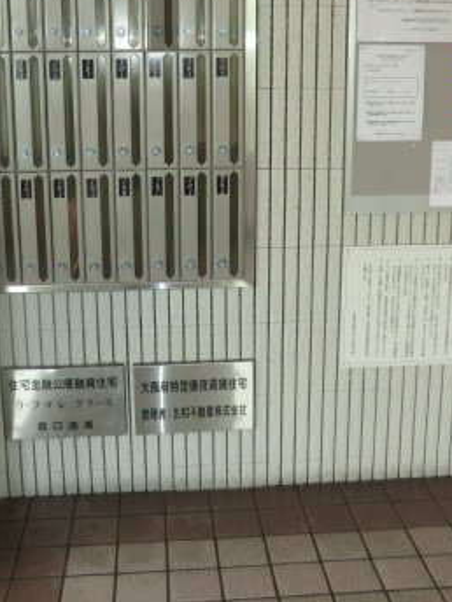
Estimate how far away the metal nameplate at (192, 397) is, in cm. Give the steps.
Edge pixels: (132, 400), (254, 394)
Physical size ≈ 41.0 cm
Size in pixels = sqrt((254 - 132)^2 + (400 - 394)^2) = 122 px
Focal length ≈ 780 px
Distance = focal length * physical size / size in pixels = 780 * 41.0 / 122 = 262.1 cm
